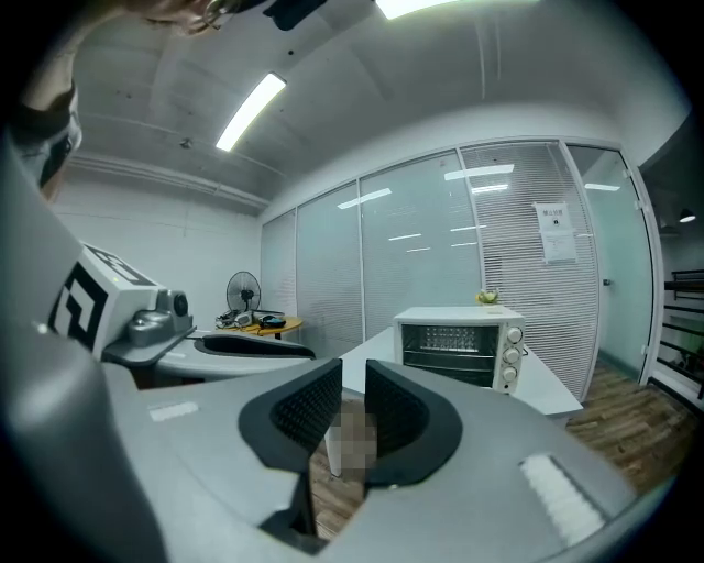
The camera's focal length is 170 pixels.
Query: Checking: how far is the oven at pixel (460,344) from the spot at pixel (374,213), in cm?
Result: 144 cm.
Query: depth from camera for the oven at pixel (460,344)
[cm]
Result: 64 cm.
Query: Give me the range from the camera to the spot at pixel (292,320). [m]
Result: 1.92 m.
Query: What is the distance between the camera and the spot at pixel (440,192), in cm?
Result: 129 cm.
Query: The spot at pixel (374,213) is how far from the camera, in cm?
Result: 166 cm.
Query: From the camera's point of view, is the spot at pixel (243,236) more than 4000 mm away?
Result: No.
